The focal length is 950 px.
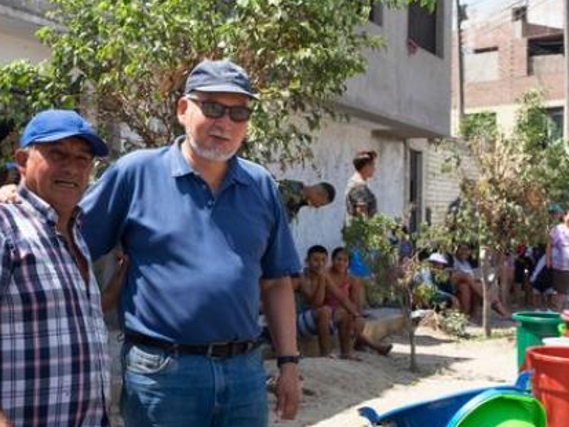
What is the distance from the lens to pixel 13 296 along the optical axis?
8.12 ft

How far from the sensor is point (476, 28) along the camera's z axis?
159ft

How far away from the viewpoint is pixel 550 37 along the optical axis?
144ft

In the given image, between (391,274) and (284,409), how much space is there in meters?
8.14

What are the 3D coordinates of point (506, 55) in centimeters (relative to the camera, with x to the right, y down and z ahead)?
(937, -671, 4338)

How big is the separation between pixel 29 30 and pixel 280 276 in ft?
20.9

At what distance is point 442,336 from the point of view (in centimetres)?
1367

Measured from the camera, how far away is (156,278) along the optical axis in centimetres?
319

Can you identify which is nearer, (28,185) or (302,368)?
(28,185)

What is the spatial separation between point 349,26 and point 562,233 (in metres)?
8.68

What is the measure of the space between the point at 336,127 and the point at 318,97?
9.35m

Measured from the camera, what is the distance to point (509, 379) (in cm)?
1044

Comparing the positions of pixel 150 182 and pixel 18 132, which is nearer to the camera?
pixel 150 182

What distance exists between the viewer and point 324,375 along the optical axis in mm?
9512

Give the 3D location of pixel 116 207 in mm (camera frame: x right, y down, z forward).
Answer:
(-588, -24, 3313)

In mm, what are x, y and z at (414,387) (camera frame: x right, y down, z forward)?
(1308, 1784, 9919)

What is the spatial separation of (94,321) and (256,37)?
373 cm

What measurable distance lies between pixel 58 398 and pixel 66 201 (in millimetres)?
574

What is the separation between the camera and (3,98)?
6.54 meters

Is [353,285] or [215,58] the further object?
[353,285]

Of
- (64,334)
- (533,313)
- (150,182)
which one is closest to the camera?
(64,334)

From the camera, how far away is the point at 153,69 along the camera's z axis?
5.95 metres

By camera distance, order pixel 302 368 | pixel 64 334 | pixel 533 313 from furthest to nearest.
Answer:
pixel 302 368
pixel 533 313
pixel 64 334
